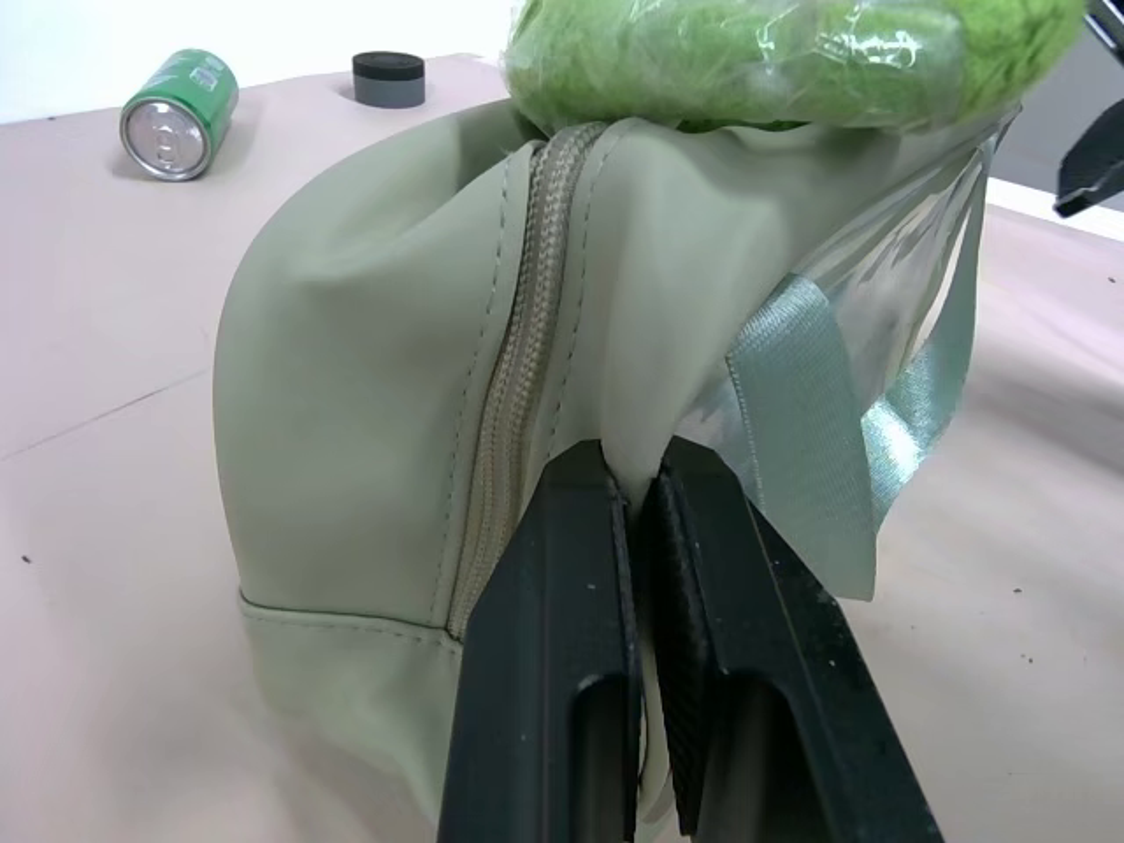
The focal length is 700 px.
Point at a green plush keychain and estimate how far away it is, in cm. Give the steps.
Location: (696, 62)
Endpoints: (506, 65), (1051, 65)
Size in pixels = 1051 - 506 = 545 px
Actual size ≈ 7.4 cm
Depth = focal length * actual size / size in pixels = 700 * 7.4 / 545 = 9.5 cm
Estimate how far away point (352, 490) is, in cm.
11.3
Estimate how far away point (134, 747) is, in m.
0.17
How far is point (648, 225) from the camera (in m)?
0.09
